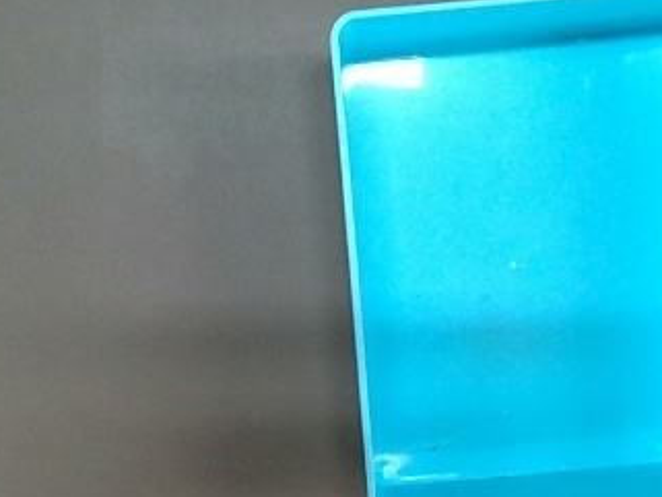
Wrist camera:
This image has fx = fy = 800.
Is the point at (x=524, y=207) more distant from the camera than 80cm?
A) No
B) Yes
A
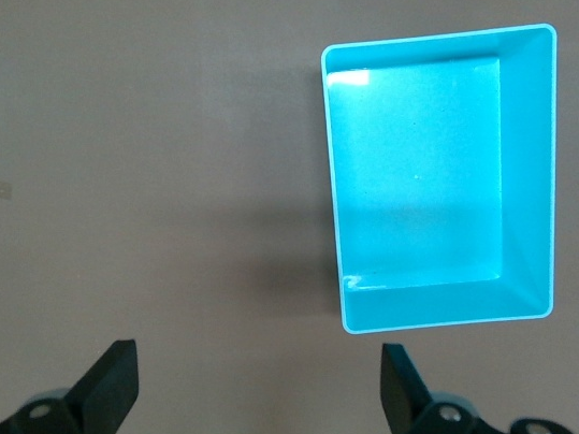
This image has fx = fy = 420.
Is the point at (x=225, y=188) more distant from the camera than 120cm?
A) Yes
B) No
B
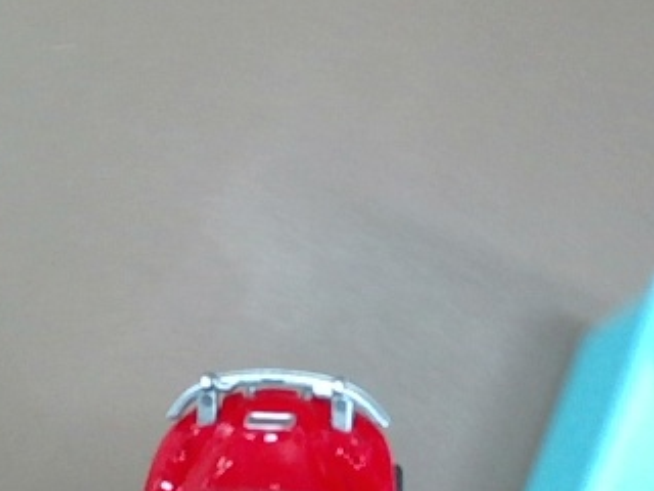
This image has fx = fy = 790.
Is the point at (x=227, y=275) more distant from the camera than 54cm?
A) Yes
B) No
B
